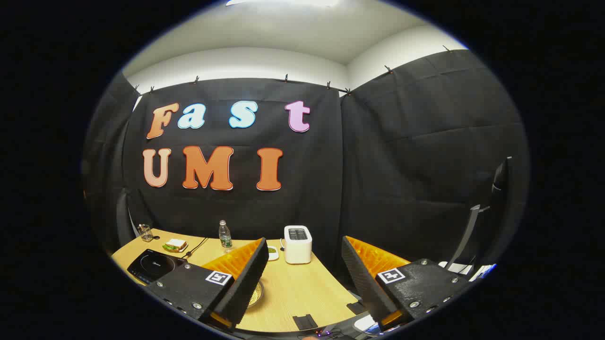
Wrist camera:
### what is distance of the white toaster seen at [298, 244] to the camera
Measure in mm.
605 millimetres.

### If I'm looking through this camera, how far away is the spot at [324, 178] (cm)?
107.9 centimetres.

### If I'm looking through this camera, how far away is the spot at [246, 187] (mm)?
947 millimetres.

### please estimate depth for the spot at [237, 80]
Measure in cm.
93.0 centimetres.

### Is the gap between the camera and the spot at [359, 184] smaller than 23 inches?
No.

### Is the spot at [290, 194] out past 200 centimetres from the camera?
No.

